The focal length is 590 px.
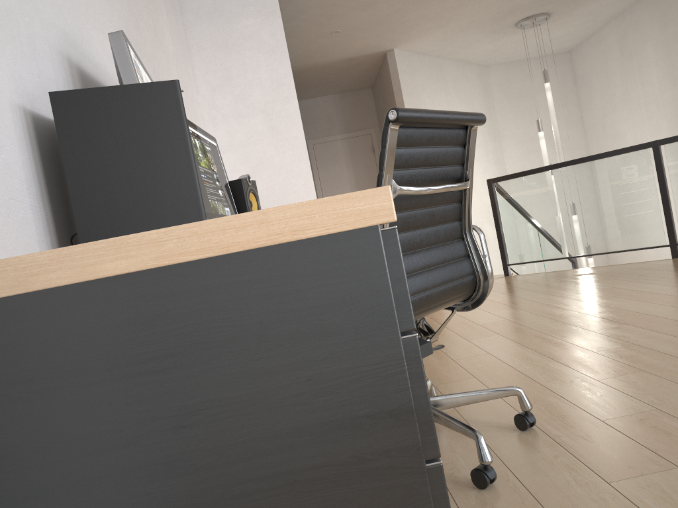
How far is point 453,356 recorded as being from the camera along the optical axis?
118 inches

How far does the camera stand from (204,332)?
2.16 ft

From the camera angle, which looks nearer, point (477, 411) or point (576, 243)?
point (477, 411)

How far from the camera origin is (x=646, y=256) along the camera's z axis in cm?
748

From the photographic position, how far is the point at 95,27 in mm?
1723

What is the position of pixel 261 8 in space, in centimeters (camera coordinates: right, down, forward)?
(-48, -152, 363)

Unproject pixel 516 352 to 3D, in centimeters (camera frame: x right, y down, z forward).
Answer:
(85, 47, 282)

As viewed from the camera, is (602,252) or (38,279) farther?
(602,252)

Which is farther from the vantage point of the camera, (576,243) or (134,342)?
(576,243)

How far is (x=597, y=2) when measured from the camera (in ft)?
21.1

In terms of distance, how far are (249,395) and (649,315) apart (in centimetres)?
294

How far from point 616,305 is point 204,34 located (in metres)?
2.97

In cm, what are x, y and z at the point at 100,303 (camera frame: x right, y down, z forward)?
(-26, 6, 65)

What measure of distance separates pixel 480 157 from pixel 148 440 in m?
7.64

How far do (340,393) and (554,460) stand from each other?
1.16 metres

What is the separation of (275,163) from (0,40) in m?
2.56

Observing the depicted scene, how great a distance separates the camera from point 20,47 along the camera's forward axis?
118cm

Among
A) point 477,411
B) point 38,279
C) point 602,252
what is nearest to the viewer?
point 38,279

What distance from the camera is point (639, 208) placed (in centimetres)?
507

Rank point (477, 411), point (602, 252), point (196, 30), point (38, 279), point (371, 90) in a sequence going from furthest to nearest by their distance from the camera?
1. point (371, 90)
2. point (602, 252)
3. point (196, 30)
4. point (477, 411)
5. point (38, 279)

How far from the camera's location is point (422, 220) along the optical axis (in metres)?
1.67

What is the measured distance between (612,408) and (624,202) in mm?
3764

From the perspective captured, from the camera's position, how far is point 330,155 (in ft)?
27.0
